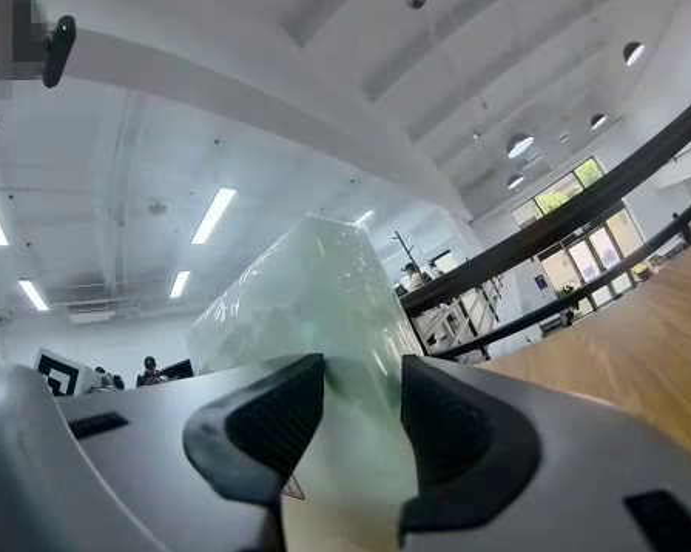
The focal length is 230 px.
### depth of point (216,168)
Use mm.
2912 mm

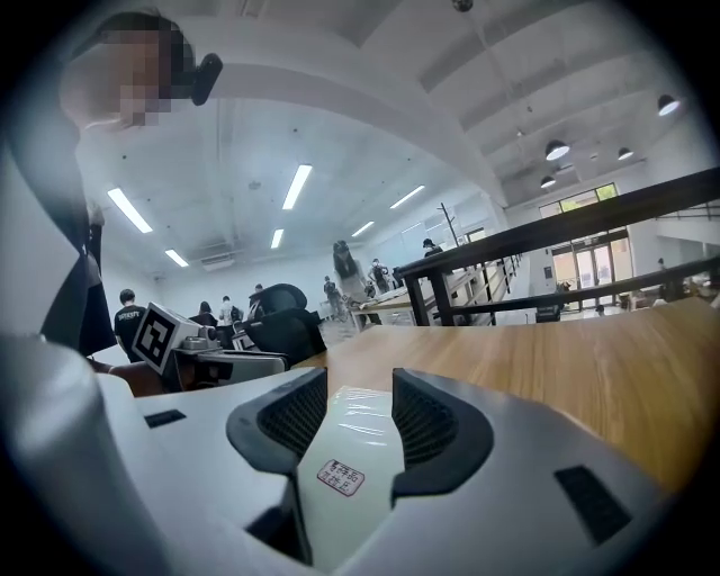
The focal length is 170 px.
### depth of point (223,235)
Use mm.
3819 mm

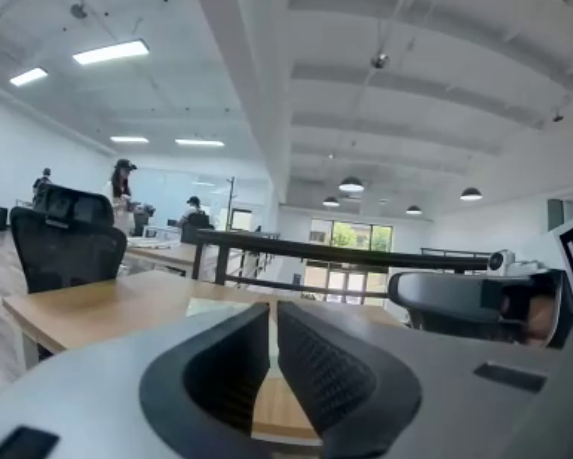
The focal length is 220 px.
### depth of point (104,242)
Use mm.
740 mm

